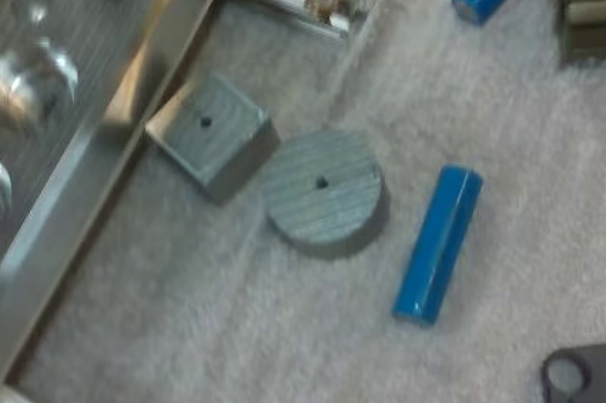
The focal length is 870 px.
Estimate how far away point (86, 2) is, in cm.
36.3
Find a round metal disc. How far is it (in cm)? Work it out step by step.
Pixel: (324, 190)
Edges: (308, 134), (343, 257)
Span in the image = √((343 − 308)² + (257 − 134)²) = 128 px
Actual span ≈ 5.3 cm
Depth = focal length × actual span ÷ span in the image = 870 × 5.3 ÷ 128 = 36.0 cm
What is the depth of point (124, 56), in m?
0.354
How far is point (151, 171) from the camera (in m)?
0.400
